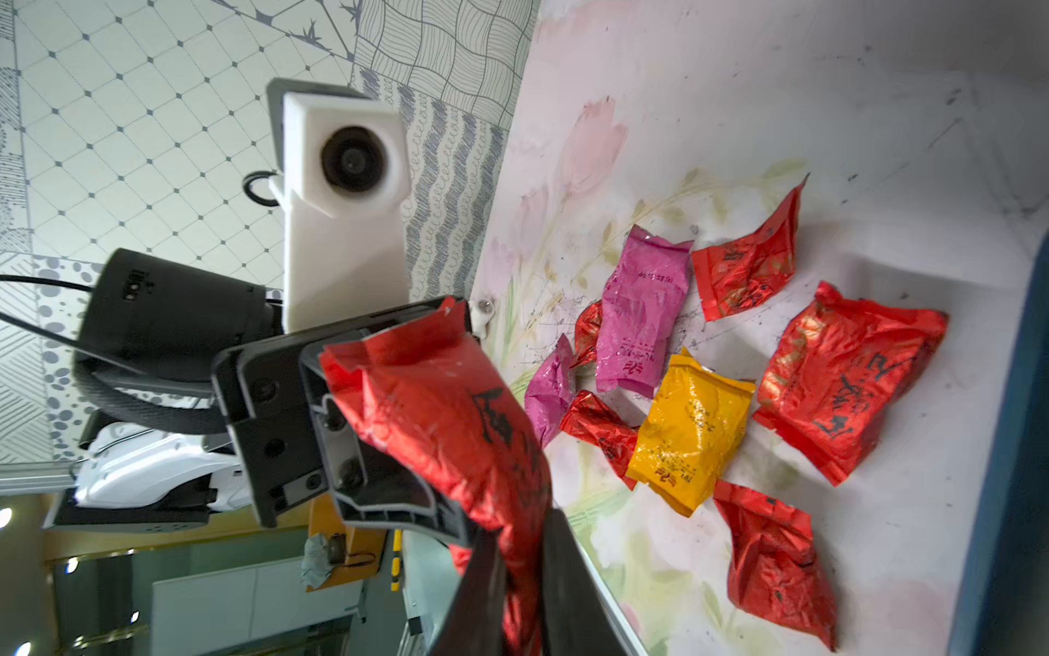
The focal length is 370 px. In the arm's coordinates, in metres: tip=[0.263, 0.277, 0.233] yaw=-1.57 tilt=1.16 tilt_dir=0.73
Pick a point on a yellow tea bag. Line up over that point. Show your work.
Yellow tea bag: at (690, 433)
Spot straight below the gripper: (840, 483)
Offset right in the image ≈ -0.074 m
Offset up in the image ≈ 0.026 m
Image right, in the arm's axes = (cos(yaw), sin(yaw)) = (cos(-1.57), sin(-1.57)) = (0.001, -1.000)
Image up, in the arm's axes = (-sin(yaw), cos(yaw)) = (1.000, 0.001)
Move = offset right × image right + offset up × image up = -0.074 × (0.001, -1.000) + 0.026 × (1.000, 0.001) = (0.026, 0.074) m
Goal = tip + move = (0.263, 0.277) + (0.026, 0.074) = (0.289, 0.351) m
Distance to move = √(0.026² + 0.074²) = 0.078 m
Lined up to begin with (within 0.02 m)? 0.078 ≥ 0.02, so no
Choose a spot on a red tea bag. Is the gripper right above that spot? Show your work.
Red tea bag: at (777, 577)
Spot straight below the gripper: (840, 483)
Offset right in the image ≈ -0.035 m
Offset up in the image ≈ -0.050 m
Image right, in the arm's axes = (cos(yaw), sin(yaw)) = (cos(-1.57), sin(-1.57)) = (0.001, -1.000)
Image up, in the arm's axes = (-sin(yaw), cos(yaw)) = (1.000, 0.001)
Move = offset right × image right + offset up × image up = -0.035 × (0.001, -1.000) + (-0.050) × (1.000, 0.001) = (-0.050, 0.035) m
Goal = tip + move = (0.263, 0.277) + (-0.050, 0.035) = (0.213, 0.312) m
Distance to move = √((-0.050)² + 0.035²) = 0.061 m
Lined up (within 0.02 m)? 0.061 ≥ 0.02, so no
